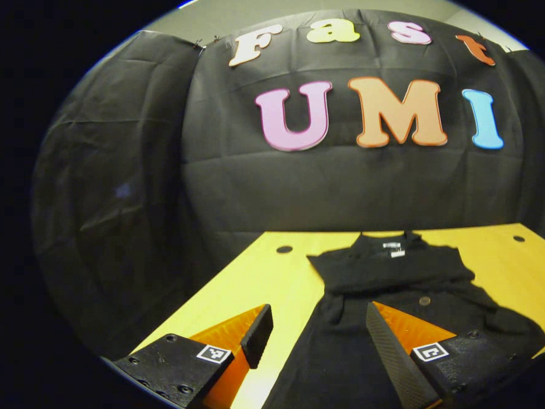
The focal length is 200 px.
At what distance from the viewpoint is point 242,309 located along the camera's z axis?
33.4 cm

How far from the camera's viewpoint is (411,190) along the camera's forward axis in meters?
0.534

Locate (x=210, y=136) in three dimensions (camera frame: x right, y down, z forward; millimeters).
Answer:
(-288, -338, 795)

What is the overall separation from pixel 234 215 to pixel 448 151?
87.5cm

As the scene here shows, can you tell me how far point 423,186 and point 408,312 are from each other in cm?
49.8

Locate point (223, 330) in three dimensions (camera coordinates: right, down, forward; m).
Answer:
(-0.035, 0.082, 0.091)

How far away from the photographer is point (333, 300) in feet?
0.989

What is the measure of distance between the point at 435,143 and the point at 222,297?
31.95 inches

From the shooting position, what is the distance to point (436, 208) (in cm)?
50.3

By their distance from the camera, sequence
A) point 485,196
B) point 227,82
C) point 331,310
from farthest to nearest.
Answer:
point 227,82 → point 485,196 → point 331,310

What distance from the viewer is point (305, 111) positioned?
631 millimetres

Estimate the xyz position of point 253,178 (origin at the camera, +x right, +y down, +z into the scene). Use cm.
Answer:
(-7.7, -11.5, 75.9)

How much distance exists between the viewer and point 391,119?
50.2cm

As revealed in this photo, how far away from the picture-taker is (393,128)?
0.510 metres

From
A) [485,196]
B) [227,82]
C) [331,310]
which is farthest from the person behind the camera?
[227,82]

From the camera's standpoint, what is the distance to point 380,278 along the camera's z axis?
313 mm

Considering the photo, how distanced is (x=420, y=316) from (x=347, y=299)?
143mm

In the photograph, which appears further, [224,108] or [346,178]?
[224,108]

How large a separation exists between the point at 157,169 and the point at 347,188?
2.496 feet

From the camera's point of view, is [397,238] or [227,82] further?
[227,82]

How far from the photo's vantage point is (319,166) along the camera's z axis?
65.1 centimetres

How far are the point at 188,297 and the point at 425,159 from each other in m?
1.129

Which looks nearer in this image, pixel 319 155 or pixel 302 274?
pixel 302 274
